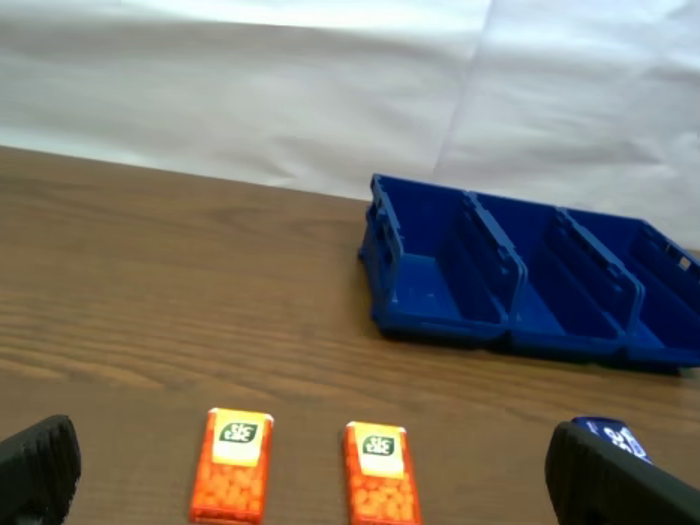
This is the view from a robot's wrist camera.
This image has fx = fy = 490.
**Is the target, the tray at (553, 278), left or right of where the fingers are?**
right

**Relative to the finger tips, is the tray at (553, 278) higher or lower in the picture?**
higher

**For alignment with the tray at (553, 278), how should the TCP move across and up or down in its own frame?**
right 222 millimetres and down 143 millimetres

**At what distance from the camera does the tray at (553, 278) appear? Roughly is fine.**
472 millimetres

